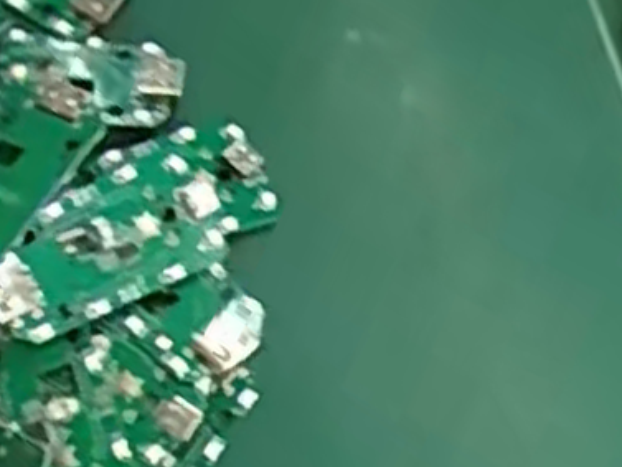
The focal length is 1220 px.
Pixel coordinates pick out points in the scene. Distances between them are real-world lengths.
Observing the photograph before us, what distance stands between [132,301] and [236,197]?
41mm

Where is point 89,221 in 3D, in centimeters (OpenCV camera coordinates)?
(-5.4, -0.3, 29.6)

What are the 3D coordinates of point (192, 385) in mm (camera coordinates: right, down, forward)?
(-29, 37, 295)

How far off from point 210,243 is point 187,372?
0.115ft

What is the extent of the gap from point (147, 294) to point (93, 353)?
0.068 feet

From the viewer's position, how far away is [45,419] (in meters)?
0.286

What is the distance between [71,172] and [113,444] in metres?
0.068

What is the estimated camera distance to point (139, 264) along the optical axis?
301 mm

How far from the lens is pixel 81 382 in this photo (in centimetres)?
29.0

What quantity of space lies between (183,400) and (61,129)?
7.6 cm

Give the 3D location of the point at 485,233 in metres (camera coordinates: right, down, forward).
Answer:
(0.046, 0.000, 0.339)

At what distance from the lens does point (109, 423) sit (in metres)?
0.289

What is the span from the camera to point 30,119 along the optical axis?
308 mm

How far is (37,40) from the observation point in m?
0.331

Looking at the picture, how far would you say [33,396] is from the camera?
0.291m

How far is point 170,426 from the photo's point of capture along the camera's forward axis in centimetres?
29.0

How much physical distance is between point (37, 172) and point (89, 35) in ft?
0.174

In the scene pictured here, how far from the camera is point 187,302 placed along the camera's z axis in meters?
0.306
